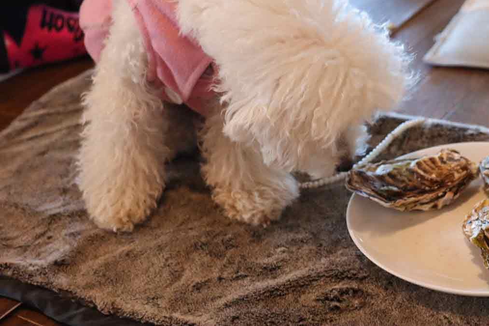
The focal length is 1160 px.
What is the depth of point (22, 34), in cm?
136.1
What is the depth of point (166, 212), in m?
1.075
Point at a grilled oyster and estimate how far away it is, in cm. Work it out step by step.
Location: (414, 181)
Edge pixels: (346, 187), (476, 174)
Apparent size = √((476 - 346)² + (187 - 174)²) = 131 px
Real size ≈ 10.9 cm
Distance from the camera = focal length · real size / apparent size = 1160 · 10.9 / 131 = 96.5 cm
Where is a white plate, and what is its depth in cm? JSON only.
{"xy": [444, 235], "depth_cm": 95.7}
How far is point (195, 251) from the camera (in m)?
1.015
